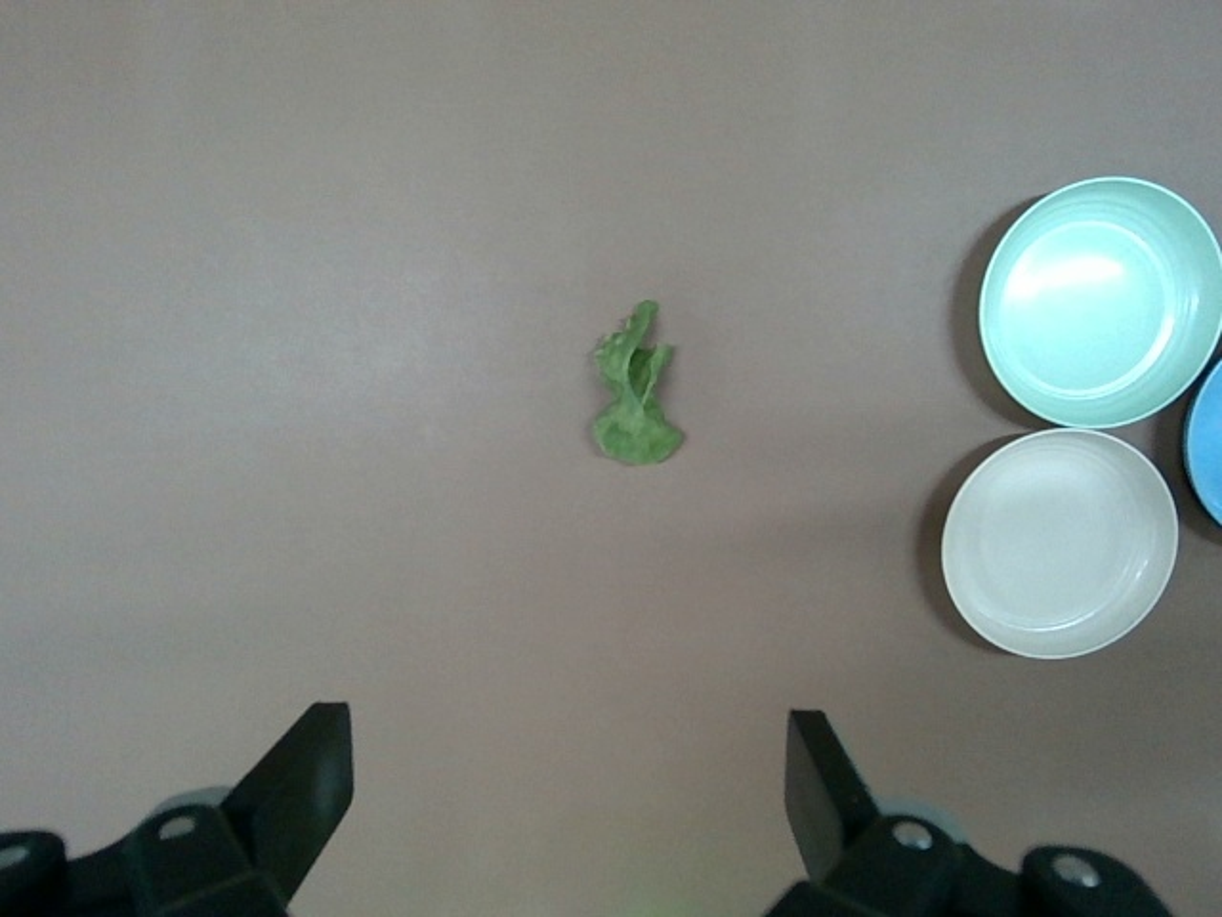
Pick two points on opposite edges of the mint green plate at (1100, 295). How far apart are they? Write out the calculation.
True span: about 19.8 cm
Opposite edges: (1100, 178), (1100, 426)
Apparent span = 426 - 178 = 248 px
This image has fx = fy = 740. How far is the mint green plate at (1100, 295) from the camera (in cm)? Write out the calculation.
Depth = focal length * true span / apparent span = 740 * 19.8 / 248 = 59.1 cm
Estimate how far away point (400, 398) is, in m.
0.623
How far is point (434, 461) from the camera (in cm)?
63.0
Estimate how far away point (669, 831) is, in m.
0.675
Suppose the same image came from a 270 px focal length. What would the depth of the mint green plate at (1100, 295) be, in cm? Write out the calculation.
Depth = focal length * true span / apparent span = 270 * 19.8 / 248 = 21.6 cm
